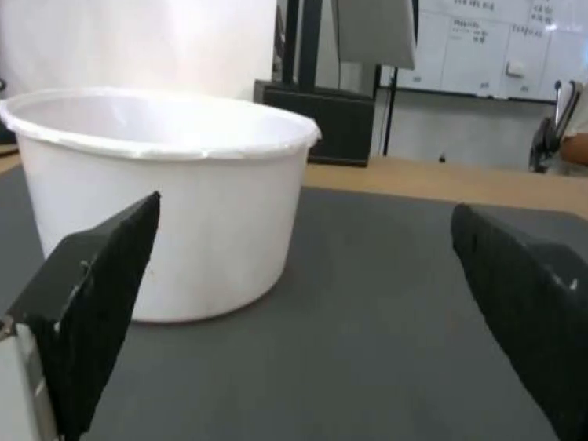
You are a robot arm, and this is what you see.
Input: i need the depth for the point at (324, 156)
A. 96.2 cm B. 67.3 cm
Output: B
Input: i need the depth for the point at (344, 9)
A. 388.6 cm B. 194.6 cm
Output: B
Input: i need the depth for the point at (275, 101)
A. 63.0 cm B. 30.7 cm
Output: A
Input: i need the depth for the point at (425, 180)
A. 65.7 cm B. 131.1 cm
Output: A
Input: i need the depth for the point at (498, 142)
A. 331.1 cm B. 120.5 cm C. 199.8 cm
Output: A
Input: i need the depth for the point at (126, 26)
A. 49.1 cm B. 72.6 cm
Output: B
